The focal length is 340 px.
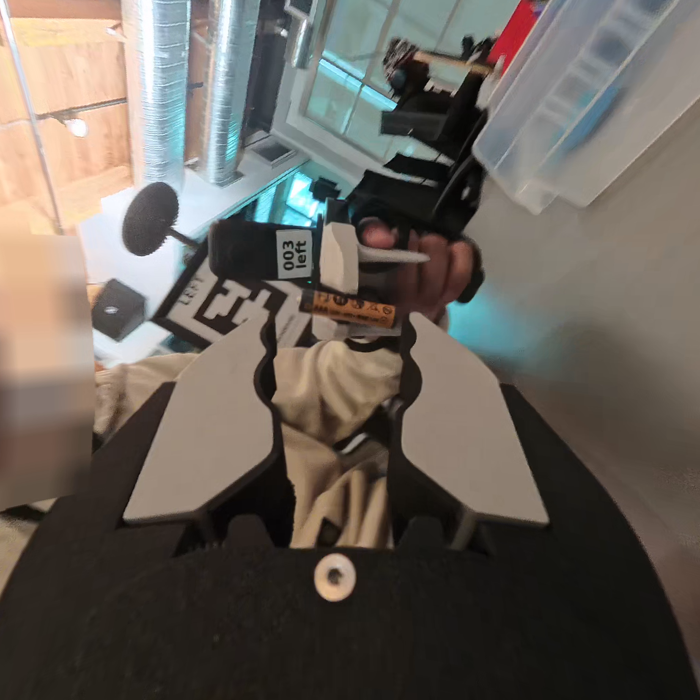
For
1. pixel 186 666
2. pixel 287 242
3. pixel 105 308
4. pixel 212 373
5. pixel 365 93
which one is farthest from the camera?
pixel 365 93

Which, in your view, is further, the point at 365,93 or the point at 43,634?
the point at 365,93

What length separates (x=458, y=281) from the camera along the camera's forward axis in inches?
9.32

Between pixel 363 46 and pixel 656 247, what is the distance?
5506 millimetres

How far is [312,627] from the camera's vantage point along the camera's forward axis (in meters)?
0.045

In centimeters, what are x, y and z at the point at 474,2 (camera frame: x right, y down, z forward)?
(134.9, -379.6, 367.2)

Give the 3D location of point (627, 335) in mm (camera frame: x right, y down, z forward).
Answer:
(133, -7, 169)

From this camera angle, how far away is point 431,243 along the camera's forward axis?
0.227m

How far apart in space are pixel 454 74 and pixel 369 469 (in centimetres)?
483.5

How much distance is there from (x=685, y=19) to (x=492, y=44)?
208.7 centimetres

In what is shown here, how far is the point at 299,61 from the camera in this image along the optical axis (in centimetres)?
382.4

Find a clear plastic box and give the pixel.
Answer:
(615, 67)

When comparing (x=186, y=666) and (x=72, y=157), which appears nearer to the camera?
(x=186, y=666)

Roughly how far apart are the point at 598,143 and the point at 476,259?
0.115m

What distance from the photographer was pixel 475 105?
188.0 cm

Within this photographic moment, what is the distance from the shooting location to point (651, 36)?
0.654 ft

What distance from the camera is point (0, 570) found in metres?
0.296

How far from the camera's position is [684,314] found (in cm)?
14.7
